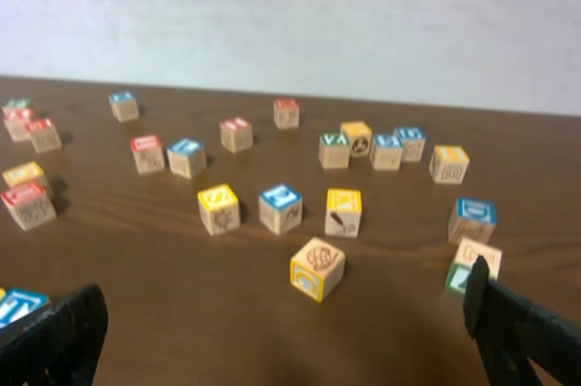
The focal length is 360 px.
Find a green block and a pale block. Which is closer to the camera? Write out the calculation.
Green block: pixel (335, 139), depth ≈ 41.3 cm
Pale block: pixel (345, 207), depth ≈ 31.3 cm
Depths: 31.3 < 41.3
Closer to the camera: pale block
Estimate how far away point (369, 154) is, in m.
0.443
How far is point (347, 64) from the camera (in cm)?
55.7
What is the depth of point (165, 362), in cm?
23.2
